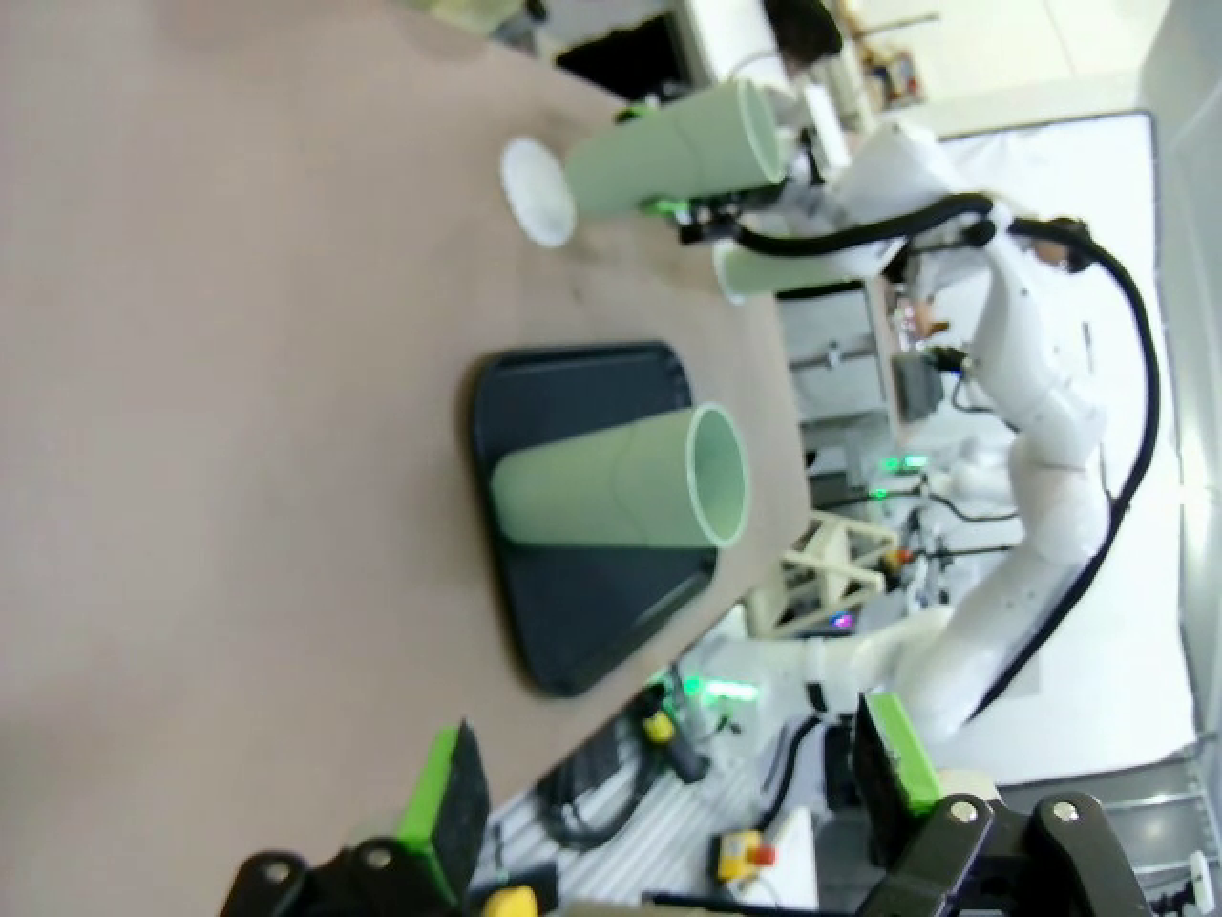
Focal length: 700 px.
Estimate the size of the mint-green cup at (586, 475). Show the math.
Physical size ≈ 17.1 cm
Opposite edges: (493, 475), (747, 475)
Size in pixels = 747 − 493 = 254 px
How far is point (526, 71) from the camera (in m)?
0.564
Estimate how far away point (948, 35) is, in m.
3.514
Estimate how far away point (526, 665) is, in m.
0.488
